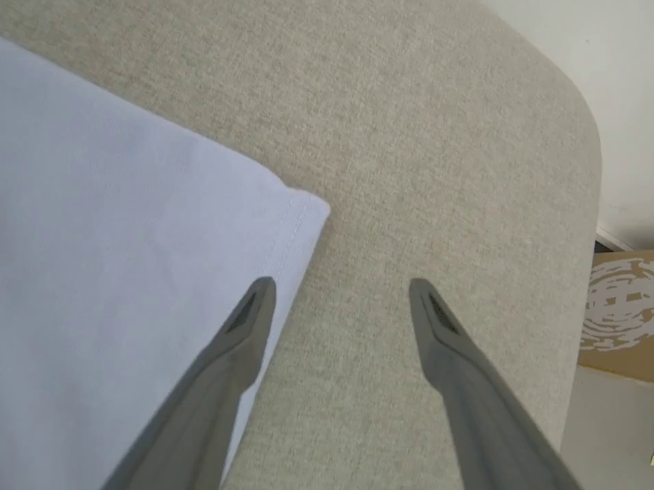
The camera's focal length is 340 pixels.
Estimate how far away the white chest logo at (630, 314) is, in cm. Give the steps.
Real span: about 17.1 cm
Endpoints: (625, 347), (639, 258)
Apparent span = sqrt((639 - 625)^2 + (347 - 258)^2) = 90 px
Distance = focal length * real span / apparent span = 340 * 17.1 / 90 = 64.6 cm
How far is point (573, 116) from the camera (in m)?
0.267
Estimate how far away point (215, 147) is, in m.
0.142
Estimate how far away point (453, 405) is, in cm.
7.3
